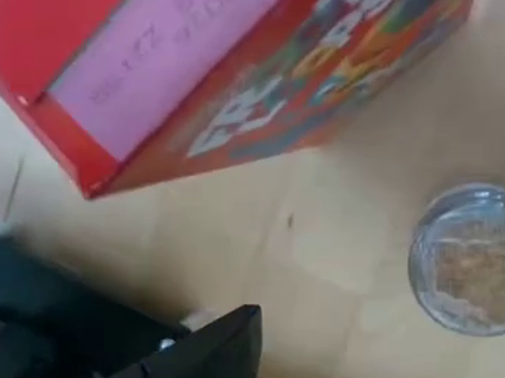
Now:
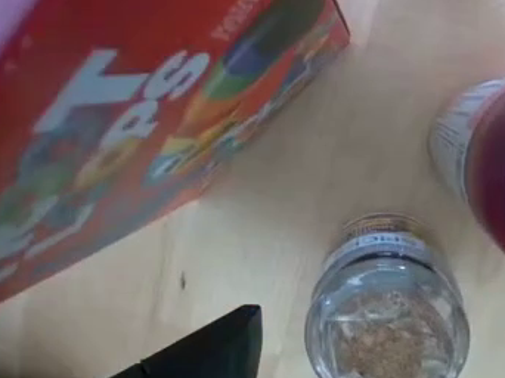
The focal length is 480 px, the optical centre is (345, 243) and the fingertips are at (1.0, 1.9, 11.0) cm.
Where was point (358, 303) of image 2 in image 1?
[461, 229]
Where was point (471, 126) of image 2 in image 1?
out of view
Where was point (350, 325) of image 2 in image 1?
[452, 248]
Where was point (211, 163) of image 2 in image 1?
[343, 106]
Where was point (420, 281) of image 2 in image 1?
out of view
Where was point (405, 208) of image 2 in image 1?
[499, 173]
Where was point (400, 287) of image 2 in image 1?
[500, 219]
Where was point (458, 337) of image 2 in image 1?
out of view
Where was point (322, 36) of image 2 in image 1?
[457, 1]
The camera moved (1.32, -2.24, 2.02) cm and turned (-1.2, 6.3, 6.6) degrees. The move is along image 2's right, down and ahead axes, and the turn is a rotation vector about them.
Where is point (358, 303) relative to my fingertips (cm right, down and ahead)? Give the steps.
Match in image 1: (461, 229)
Lens distortion: small
Corrected for the turn = (461, 229) rotated by (1.2, -6.3, -6.6) degrees = (404, 209)
Disparity in y = 209 - 303 = -94 px
Pixels from centre = 209 - 243 = -34 px
Depth = (focal length * move down - pixels from centre * move ahead) / disparity = (480 * (-2.24) - (-34) * 2.02) / (-94) = (-1075.2 - (-68.68)) / (-94) = -1006.52 / (-94) = 10.7 cm
Right of the camera = (x - centre x) * depth / focal length = (358 - 345) * 10.7 / 480 = 0.3 cm
Down from the camera = (y - centre y) * depth / focal length = (303 - 243) * 10.7 / 480 = 1.3 cm
Offset = (right, down, depth) - fingertips = (0.3, 1.3, 10.7) - (1.0, 1.9, 11.0) = (-0.7, -0.6, -0.3) cm
Between the fingers? yes
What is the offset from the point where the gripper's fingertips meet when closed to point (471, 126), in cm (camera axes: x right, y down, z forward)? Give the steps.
Match in image 1: out of view, so can't triangulate
Estimated depth ≈ 9.2 cm
Right of the camera = (x - centre x) * depth / focal length = (471 - 345) * 9.2 / 480 = 2.4 cm
Down from the camera = (y - centre y) * depth / focal length = (126 - 243) * 9.2 / 480 = -2.2 cm
Offset = (right, down, depth) - fingertips = (2.4, -2.2, 9.2) - (1.0, 1.9, 11.0) = (1.4, -4.1, -1.8) cm
Between the fingers? no
